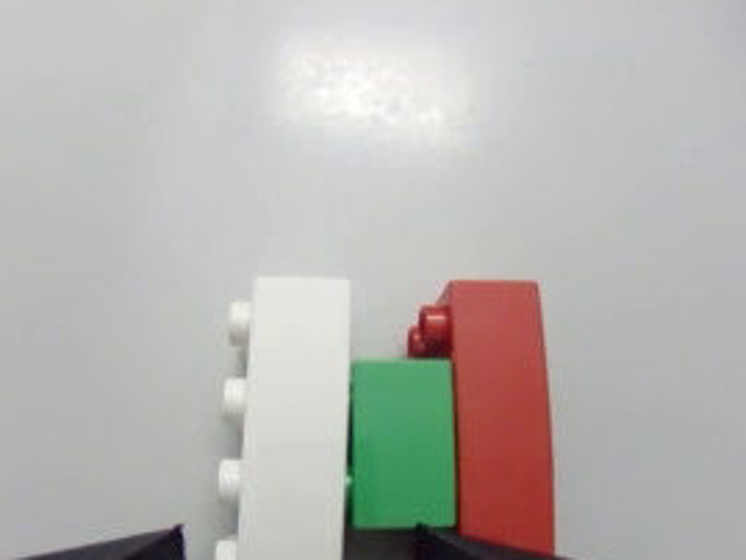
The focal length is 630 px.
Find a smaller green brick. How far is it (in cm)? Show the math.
Position in the image: (403, 444)
Endpoints: (402, 359), (402, 528)
Size in the image = 528 − 359 = 169 px
True size ≈ 3.1 cm
Distance from the camera = focal length × true size ÷ size in the image = 630 × 3.1 ÷ 169 = 11.6 cm
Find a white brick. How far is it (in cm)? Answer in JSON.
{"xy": [289, 439], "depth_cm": 11.5}
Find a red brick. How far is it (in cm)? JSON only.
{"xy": [506, 411], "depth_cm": 11.3}
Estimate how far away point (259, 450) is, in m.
0.11
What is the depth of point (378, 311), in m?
0.15
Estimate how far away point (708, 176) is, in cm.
15.7
